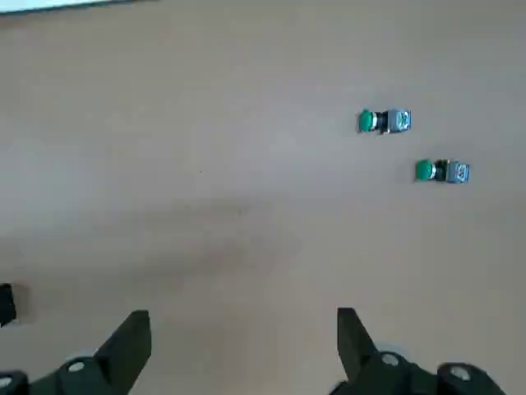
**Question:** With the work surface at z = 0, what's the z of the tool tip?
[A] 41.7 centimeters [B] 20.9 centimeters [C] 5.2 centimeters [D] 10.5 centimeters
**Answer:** [A] 41.7 centimeters

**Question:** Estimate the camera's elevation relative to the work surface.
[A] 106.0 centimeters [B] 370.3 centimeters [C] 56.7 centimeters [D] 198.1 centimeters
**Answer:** [C] 56.7 centimeters

